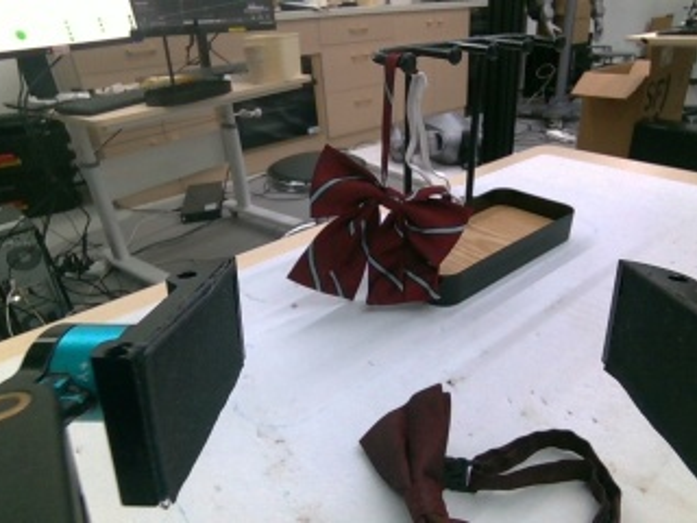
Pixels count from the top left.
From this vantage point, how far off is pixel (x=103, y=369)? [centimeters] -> 7 cm
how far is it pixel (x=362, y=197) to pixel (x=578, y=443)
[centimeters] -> 22 cm
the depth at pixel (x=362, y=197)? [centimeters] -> 37 cm
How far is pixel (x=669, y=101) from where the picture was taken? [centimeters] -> 219 cm
